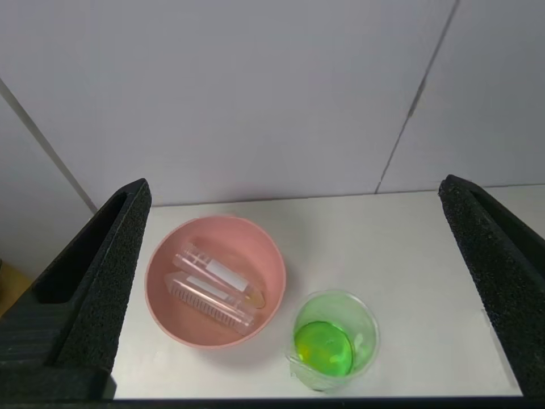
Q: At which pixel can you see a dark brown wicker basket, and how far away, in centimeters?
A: I don't see any dark brown wicker basket in this image.
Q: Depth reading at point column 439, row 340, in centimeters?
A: 43.6 cm
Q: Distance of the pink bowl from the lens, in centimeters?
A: 37.0 cm
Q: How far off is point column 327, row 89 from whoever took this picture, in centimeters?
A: 35.4 cm
